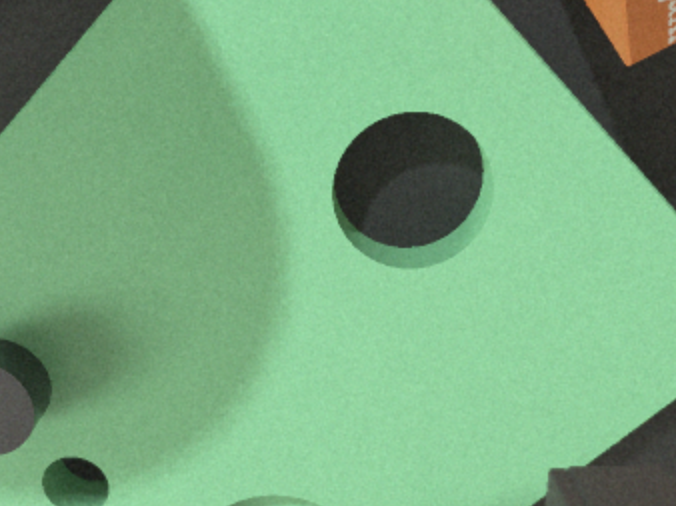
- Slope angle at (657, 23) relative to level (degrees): 43°
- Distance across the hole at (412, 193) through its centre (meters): 0.031 m
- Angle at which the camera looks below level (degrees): 72°
